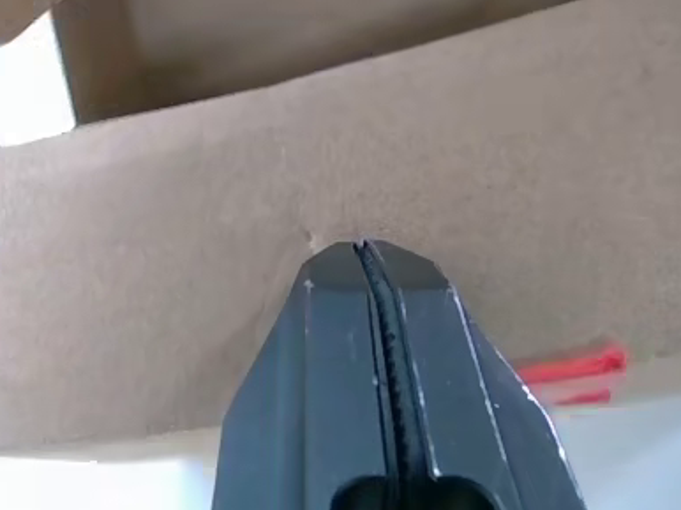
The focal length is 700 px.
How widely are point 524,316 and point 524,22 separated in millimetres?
50

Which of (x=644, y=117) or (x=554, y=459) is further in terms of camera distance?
(x=644, y=117)

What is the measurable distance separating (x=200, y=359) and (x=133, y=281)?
17mm

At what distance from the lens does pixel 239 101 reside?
0.393 feet

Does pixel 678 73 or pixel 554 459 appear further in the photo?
pixel 678 73

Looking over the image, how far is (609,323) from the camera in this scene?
10.0 centimetres

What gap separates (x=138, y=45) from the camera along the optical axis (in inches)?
7.14

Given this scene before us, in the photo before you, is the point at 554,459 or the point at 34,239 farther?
the point at 34,239

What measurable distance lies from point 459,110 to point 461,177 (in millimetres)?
12

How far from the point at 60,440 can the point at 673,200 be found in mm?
97

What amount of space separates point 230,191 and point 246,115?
14 mm

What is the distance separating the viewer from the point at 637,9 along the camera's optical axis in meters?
0.111

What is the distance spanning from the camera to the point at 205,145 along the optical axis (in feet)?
0.384

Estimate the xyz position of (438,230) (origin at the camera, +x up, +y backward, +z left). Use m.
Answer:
(0.004, -0.106, -0.015)

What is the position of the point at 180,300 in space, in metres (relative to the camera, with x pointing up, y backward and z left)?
(-0.007, -0.108, 0.025)

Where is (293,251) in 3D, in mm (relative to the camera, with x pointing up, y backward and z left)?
(1, -107, 7)

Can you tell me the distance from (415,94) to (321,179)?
2.1 cm

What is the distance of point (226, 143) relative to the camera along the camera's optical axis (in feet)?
0.382

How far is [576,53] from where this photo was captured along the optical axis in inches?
4.39

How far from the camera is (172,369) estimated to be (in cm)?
10.6

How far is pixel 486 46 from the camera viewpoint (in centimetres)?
11.6
